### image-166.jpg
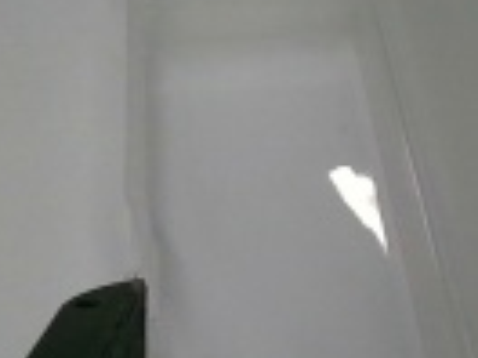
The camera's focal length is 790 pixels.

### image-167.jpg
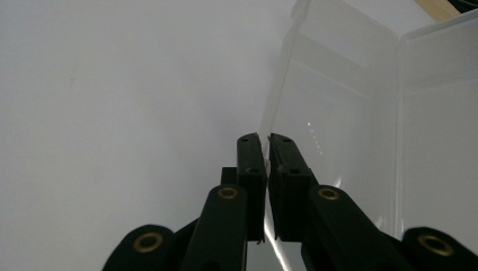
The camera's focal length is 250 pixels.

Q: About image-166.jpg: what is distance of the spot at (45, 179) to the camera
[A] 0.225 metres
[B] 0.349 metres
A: [A] 0.225 metres
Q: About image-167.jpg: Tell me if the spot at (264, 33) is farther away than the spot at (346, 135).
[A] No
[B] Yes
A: [B] Yes
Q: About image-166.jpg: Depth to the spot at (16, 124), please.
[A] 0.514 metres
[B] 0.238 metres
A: [B] 0.238 metres
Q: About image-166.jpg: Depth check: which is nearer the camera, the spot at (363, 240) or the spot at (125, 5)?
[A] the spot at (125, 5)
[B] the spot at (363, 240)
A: [B] the spot at (363, 240)
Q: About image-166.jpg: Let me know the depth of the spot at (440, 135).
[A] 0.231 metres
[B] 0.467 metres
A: [A] 0.231 metres
